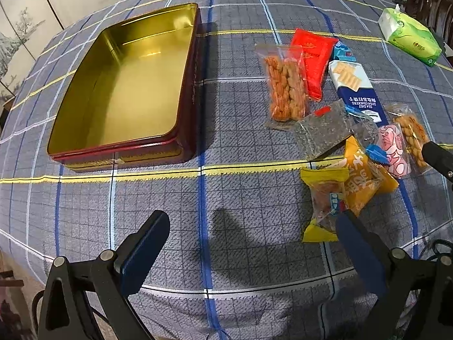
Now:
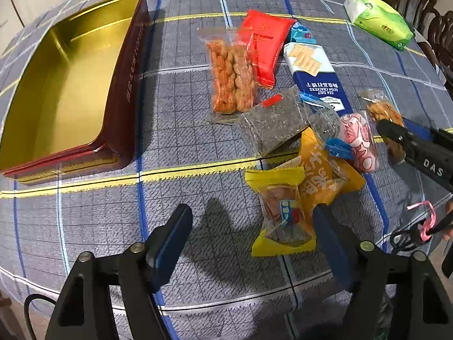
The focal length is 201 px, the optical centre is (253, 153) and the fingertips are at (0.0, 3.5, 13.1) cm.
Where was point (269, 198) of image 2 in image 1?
[320, 191]
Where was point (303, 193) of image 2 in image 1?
[347, 191]
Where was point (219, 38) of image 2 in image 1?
[274, 54]
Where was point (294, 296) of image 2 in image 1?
[332, 284]
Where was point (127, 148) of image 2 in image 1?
[190, 144]
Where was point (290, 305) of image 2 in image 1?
[327, 294]
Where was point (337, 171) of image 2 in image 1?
[375, 173]
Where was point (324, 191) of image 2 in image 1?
[363, 190]
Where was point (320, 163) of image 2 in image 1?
[361, 165]
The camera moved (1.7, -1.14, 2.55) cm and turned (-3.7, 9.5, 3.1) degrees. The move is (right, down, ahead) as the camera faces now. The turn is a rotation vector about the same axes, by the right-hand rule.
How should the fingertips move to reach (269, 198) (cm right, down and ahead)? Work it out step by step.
In image 1: (320, 191)
Lens distortion: small
Corrected for the turn = (320, 191) rotated by (3.7, -9.5, -3.1) degrees = (286, 174)
Disparity in y = 174 - 198 = -24 px
Pixels from centre = 174 - 153 = 21 px
Depth = (focal length × move down - pixels from centre × move ahead) / disparity = (201 × (-1.14) - 21 × 2.55) / (-24) = (-229.14 - 53.55) / (-24) = -282.69 / (-24) = 11.8 cm
Right of the camera = (x - centre x) × depth / focal length = (269 - 253) × 11.8 / 201 = 0.9 cm
Down from the camera = (y - centre y) × depth / focal length = (198 - 153) × 11.8 / 201 = 2.6 cm
From the fingertips = (right, down, depth) - fingertips = (0.9, 2.6, 11.8) - (0.0, 3.5, 13.1) = (0.9, -0.9, -1.3) cm
Between the fingers? maybe
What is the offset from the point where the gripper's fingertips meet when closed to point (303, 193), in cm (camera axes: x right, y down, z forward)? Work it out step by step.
In image 1: (347, 191)
Lens distortion: too large to triangulate
Estimated depth ≈ 14.4 cm
Right of the camera ≈ 3.7 cm
Down from the camera ≈ 3.0 cm
From the fingertips = (right, down, depth) - fingertips = (3.7, 3.0, 14.4) - (0.0, 3.5, 13.1) = (3.7, -0.5, 1.3) cm
Between the fingers? maybe
